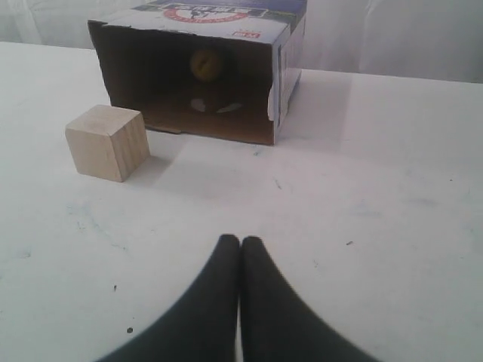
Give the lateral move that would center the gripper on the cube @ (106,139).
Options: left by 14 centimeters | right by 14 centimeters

left by 14 centimeters

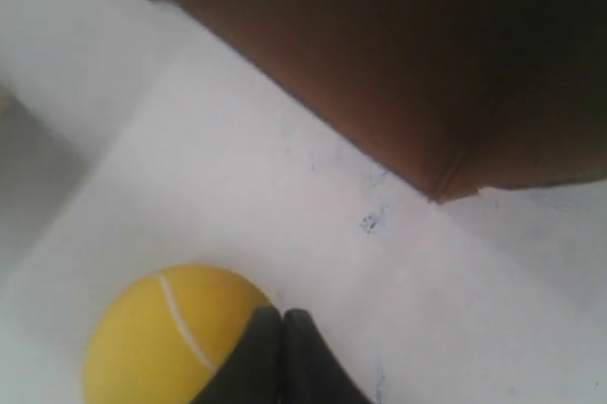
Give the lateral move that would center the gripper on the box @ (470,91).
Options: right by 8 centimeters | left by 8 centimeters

right by 8 centimeters

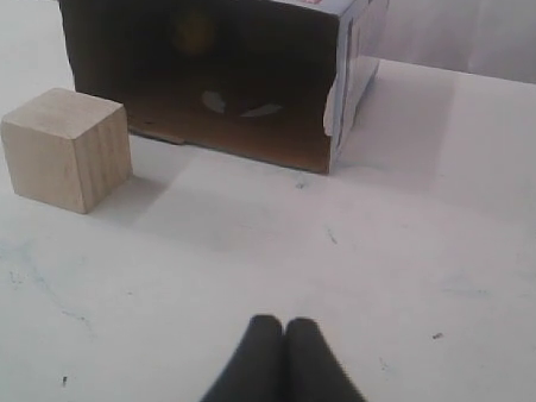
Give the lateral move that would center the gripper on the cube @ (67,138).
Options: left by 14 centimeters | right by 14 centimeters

left by 14 centimeters

